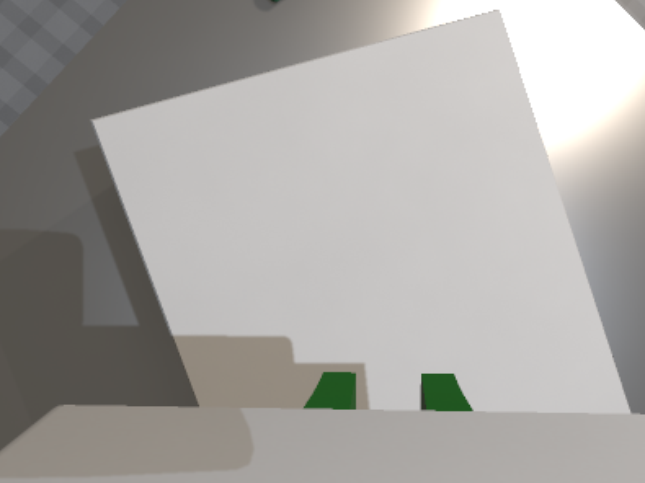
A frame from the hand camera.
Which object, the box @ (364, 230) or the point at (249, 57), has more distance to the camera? the point at (249, 57)
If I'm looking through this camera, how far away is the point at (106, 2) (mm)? 303 millimetres
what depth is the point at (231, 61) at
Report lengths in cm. 30.5 centimetres
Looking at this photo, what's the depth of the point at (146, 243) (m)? 0.216 metres
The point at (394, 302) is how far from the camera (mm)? 222 millimetres
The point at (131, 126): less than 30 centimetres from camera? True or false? true
